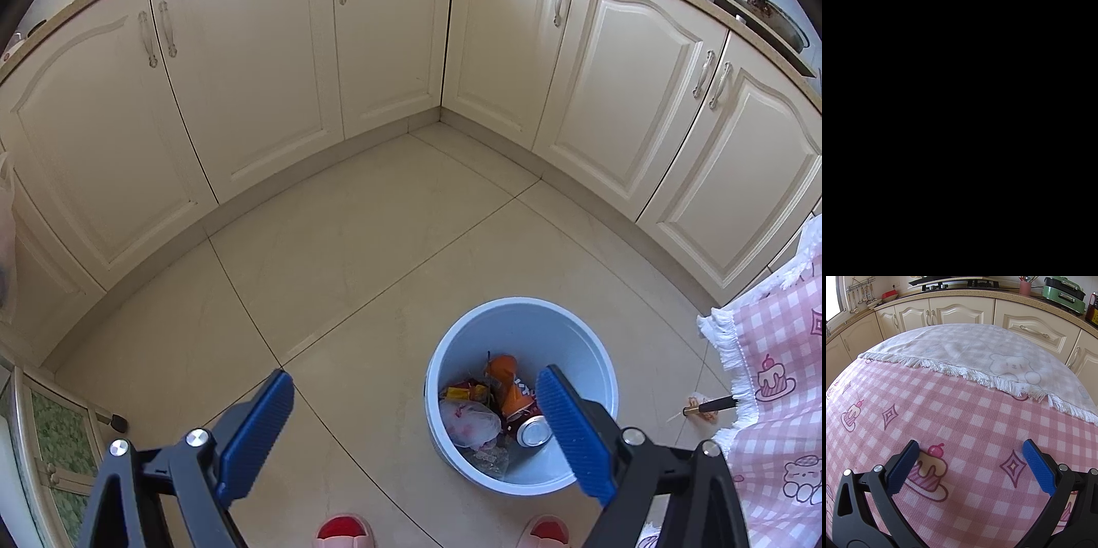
distance camera to the white cloth @ (981, 353): 187 millimetres.
the point at (1040, 307) to the point at (962, 330) depth separation: 74 millimetres.
the pink checked tablecloth @ (962, 422) camera distance: 126 millimetres.
the point at (910, 325) depth beyond the point at (903, 438): 655 millimetres.
the point at (903, 438) to the pink checked tablecloth @ (962, 422) dist: 62 millimetres.
closer: the point at (967, 390) or the point at (899, 436): The point at (899, 436).
